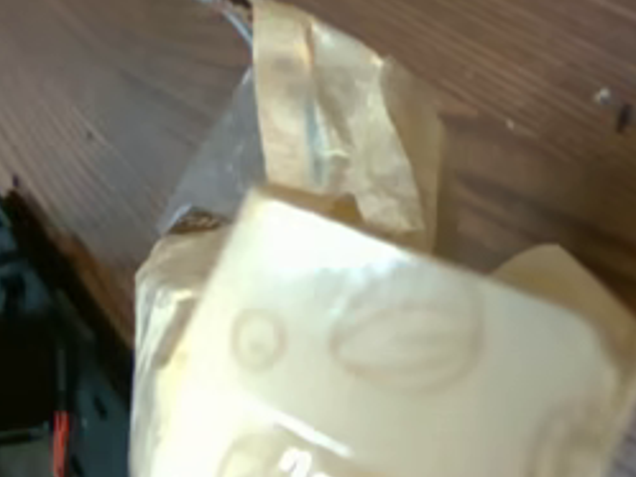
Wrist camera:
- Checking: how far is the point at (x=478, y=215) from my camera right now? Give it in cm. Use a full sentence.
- Looking through the camera, the point at (x=478, y=215) is about 28.9 cm away.
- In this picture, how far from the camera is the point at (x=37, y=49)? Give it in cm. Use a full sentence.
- The camera is separated from the point at (x=37, y=49) by 53.8 cm.
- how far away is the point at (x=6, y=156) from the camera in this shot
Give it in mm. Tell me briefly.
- The point at (x=6, y=156) sits 564 mm from the camera.
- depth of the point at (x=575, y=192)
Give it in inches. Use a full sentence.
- Looking through the camera, the point at (x=575, y=192) is about 10.4 in away.
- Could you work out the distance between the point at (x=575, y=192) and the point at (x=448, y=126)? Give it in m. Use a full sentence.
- The segment joining the point at (x=575, y=192) and the point at (x=448, y=126) has a length of 0.055 m.
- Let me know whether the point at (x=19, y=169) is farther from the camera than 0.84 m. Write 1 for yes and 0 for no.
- 0
